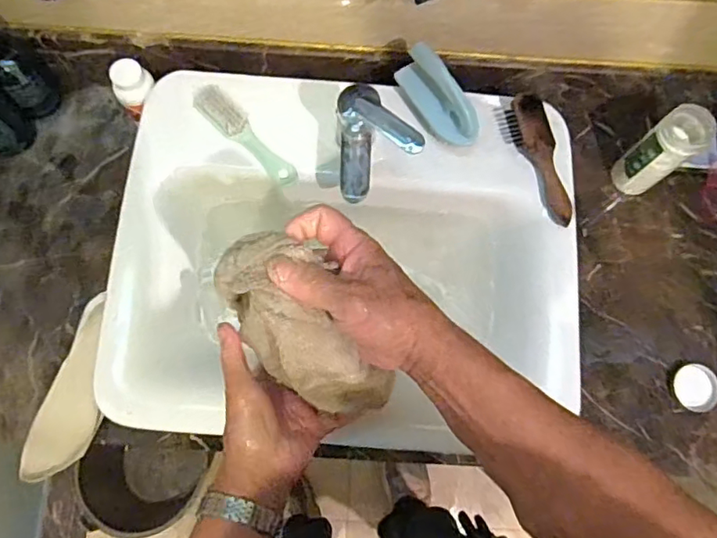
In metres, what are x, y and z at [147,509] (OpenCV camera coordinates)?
(-0.478, 0.543, 1.253)

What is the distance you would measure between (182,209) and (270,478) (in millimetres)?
356

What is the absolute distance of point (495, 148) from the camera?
691 millimetres

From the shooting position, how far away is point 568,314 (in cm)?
65.9

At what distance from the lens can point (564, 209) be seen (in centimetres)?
66.3

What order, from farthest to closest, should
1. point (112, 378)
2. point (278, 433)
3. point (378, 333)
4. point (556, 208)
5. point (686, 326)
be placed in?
point (686, 326), point (556, 208), point (112, 378), point (278, 433), point (378, 333)

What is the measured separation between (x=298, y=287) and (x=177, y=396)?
34.8cm

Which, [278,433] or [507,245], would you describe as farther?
[507,245]

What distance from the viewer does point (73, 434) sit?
659mm

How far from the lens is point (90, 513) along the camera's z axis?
1.121 meters

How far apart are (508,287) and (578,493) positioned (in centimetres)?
35.4

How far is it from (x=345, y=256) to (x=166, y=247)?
0.343m

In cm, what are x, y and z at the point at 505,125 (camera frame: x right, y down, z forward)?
(18.1, -17.7, 69.2)

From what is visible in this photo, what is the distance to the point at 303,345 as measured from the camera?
0.407 metres

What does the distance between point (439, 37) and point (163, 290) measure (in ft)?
1.526

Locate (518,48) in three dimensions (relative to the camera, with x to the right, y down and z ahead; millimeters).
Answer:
(206, -284, 722)

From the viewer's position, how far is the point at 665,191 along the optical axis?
77.7cm

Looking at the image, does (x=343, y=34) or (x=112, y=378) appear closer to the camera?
(x=112, y=378)

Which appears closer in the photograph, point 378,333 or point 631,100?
point 378,333

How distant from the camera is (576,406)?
24.65 inches

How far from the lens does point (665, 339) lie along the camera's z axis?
0.739 m

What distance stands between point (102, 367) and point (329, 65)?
47.3 centimetres

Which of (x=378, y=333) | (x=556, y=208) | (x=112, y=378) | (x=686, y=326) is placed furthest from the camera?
(x=686, y=326)
